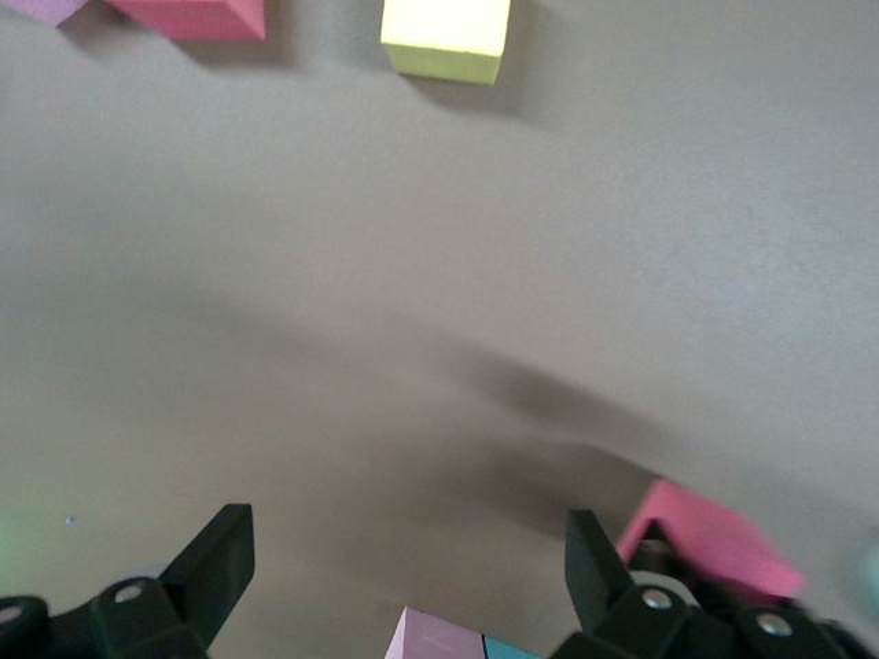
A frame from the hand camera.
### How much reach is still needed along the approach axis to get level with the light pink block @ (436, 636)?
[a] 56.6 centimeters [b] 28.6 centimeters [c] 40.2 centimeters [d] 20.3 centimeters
d

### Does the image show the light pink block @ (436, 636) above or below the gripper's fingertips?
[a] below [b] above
a

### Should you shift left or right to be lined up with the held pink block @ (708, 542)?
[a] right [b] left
a

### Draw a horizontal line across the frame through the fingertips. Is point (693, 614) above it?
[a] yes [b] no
b

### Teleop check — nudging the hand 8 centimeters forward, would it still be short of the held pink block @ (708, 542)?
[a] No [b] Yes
a

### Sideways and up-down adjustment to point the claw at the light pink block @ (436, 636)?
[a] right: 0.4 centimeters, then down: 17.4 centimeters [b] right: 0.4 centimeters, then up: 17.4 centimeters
a

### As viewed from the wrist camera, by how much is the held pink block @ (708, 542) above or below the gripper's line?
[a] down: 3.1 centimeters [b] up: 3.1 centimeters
a

